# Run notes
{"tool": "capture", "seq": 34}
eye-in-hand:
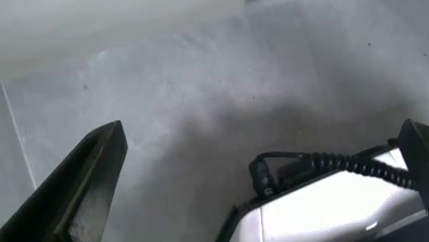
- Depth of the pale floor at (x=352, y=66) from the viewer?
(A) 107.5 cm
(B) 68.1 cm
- B
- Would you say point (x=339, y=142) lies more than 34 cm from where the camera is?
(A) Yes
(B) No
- A
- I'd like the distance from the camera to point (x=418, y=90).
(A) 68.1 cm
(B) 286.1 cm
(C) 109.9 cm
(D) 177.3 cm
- A
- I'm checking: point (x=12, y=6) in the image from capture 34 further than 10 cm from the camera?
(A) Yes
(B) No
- A
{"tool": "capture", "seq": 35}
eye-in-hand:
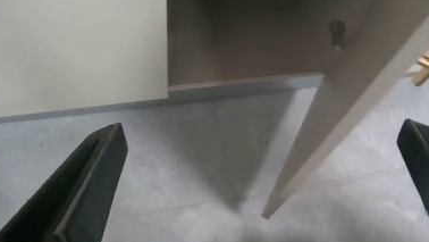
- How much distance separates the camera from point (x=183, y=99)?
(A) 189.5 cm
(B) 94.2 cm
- B
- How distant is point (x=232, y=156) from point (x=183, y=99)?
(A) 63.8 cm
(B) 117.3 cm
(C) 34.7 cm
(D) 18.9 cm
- D
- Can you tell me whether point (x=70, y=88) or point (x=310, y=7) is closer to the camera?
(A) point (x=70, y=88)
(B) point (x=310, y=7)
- A
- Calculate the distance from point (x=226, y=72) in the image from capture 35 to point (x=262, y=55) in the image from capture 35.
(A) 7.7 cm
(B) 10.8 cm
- B
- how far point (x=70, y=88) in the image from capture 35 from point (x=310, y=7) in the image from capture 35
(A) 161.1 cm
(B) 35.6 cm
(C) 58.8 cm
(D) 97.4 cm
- C
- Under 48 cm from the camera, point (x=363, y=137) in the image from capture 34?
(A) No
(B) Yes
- A
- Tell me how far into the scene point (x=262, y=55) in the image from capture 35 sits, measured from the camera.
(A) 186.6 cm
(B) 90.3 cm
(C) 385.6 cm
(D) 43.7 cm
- B
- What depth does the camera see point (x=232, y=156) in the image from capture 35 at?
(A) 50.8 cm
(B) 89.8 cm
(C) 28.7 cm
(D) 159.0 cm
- B
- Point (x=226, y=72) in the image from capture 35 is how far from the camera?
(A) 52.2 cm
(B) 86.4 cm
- B
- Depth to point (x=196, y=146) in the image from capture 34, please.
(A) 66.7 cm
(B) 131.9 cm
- A
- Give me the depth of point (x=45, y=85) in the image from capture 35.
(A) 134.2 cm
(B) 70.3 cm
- B
